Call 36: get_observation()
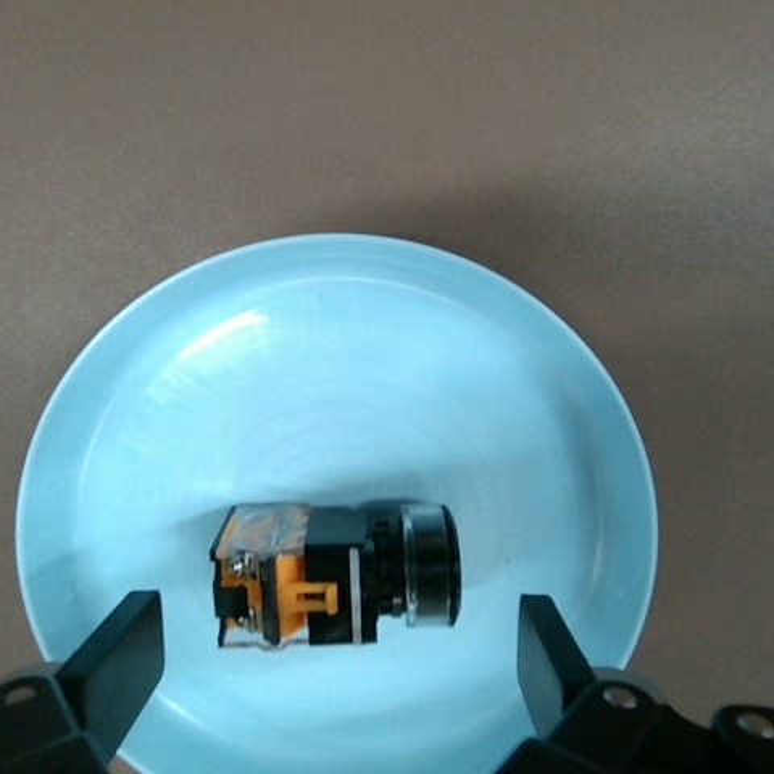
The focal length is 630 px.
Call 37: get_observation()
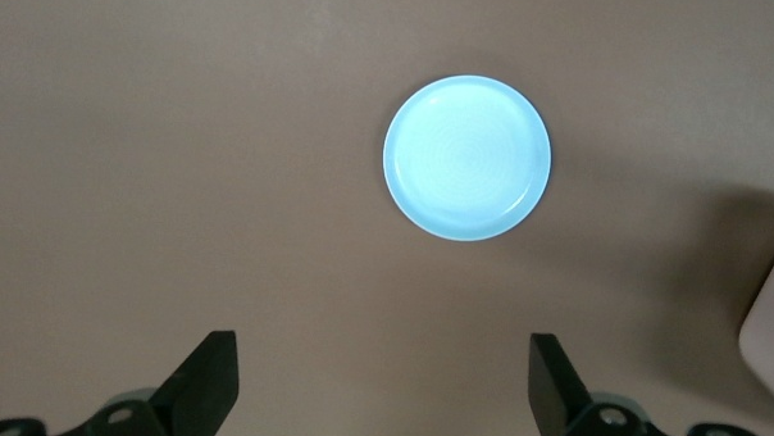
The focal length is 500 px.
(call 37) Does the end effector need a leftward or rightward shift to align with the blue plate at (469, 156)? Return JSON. {"value": "right"}
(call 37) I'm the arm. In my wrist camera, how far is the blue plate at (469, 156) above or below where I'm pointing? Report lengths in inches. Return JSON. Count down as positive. {"down_in": -1.8}
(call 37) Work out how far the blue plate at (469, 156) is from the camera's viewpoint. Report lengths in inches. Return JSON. {"value_in": 22.3}
